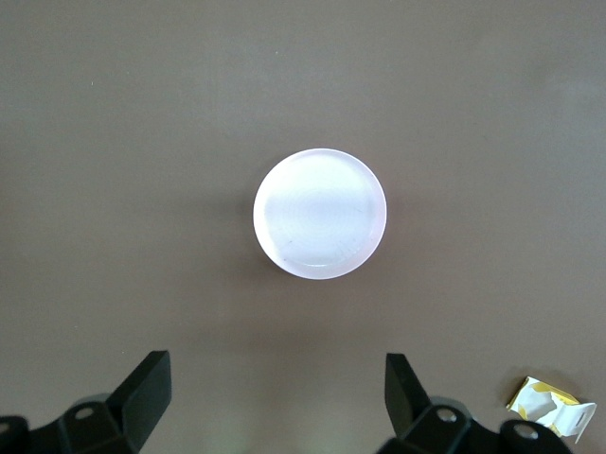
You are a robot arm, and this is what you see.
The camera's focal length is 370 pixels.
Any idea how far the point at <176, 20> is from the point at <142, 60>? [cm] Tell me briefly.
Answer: Around 6.6 cm.
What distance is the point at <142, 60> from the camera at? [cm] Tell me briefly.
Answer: Somewhere near 46.7 cm.
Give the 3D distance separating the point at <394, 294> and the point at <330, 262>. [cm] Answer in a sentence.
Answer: It's about 11.5 cm.
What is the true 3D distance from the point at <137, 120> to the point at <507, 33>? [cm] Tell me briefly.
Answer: Approximately 50.7 cm.
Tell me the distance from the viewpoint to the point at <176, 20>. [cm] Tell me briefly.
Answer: Somewhere near 45.9 cm.
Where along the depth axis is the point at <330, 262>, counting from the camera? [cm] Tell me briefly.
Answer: Depth: 54.1 cm.
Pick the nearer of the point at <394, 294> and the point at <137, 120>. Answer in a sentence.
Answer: It looks like the point at <137, 120> is nearer.
